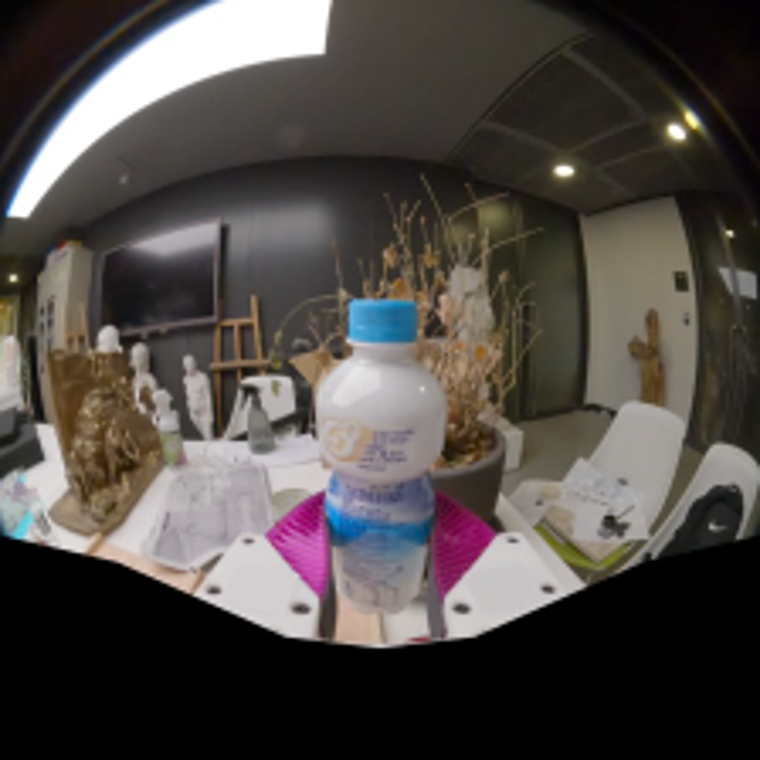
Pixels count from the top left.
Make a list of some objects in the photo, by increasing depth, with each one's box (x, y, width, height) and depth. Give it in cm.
- clear plastic tray: [142, 465, 129, 105], 48.5 cm
- white paper sheet: [556, 458, 95, 85], 72.6 cm
- white paper sheet: [197, 434, 122, 34], 84.2 cm
- white paper sheet: [509, 482, 51, 44], 91.8 cm
- black television: [102, 221, 119, 115], 191.5 cm
- white figurine: [129, 343, 30, 71], 194.4 cm
- white figurine: [183, 356, 31, 85], 196.9 cm
- wooden easel: [210, 295, 58, 139], 217.1 cm

